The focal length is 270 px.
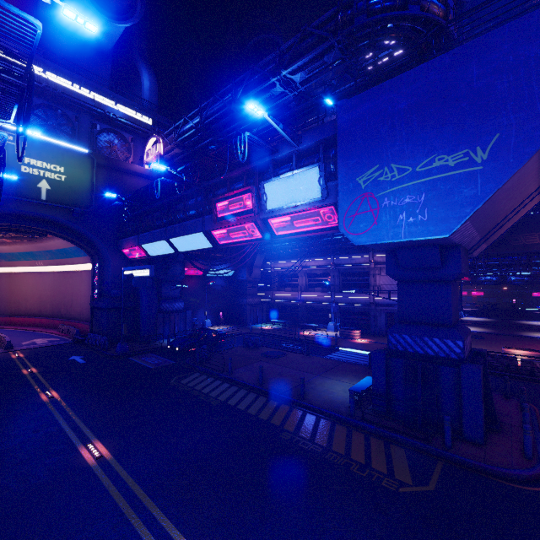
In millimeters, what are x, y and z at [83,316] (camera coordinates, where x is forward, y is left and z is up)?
(33219, 22890, -5761)

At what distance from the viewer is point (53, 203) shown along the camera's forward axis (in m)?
23.4

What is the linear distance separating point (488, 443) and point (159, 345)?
24.3 meters

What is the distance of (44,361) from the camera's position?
21.1 m

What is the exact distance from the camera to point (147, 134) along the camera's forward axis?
106ft

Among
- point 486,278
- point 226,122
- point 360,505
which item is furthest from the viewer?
point 486,278

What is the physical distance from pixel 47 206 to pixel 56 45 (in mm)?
24400

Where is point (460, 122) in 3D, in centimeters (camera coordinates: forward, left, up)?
(860, -606, 469)

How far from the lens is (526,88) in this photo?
7.62 meters

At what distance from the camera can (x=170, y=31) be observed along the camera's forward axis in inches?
1970

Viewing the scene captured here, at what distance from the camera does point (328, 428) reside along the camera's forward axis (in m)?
11.3

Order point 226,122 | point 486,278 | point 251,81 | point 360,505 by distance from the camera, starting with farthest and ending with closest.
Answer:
point 486,278 > point 226,122 > point 251,81 > point 360,505

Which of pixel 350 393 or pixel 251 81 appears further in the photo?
pixel 251 81

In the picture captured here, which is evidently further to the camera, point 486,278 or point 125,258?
point 486,278

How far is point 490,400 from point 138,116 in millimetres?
38459

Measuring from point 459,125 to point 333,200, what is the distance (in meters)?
4.81

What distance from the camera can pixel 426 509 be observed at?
23.7ft

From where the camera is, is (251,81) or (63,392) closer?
(63,392)

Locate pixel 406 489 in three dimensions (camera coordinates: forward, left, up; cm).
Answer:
(792, -400, -645)

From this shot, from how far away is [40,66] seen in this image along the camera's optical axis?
24.2 meters

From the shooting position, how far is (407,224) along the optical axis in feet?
31.2

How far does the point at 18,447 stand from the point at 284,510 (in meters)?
10.1

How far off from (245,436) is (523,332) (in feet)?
125
